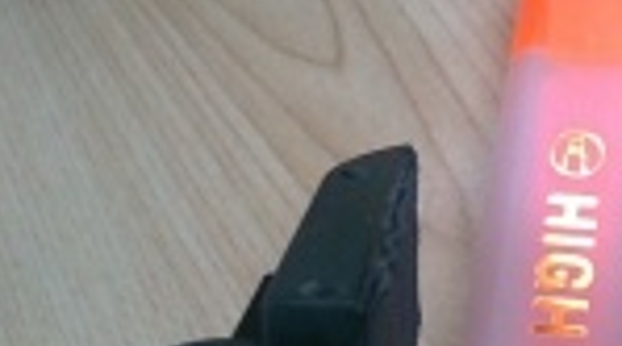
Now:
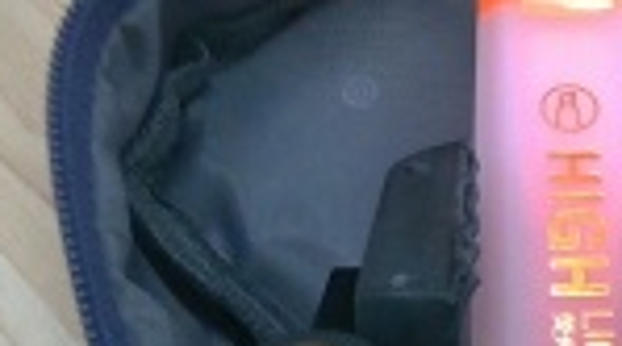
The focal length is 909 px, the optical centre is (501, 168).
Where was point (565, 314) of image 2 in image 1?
moved
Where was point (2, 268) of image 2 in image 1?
out of view
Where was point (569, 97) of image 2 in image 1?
moved
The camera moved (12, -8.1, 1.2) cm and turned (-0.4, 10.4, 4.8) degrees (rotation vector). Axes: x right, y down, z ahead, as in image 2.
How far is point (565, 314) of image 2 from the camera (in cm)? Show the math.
Match in image 1: it moved, so can't triangulate
Depth ≈ 9.0 cm
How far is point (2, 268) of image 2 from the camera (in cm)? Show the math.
Match in image 1: out of view, so can't triangulate
Depth ≈ 15.4 cm
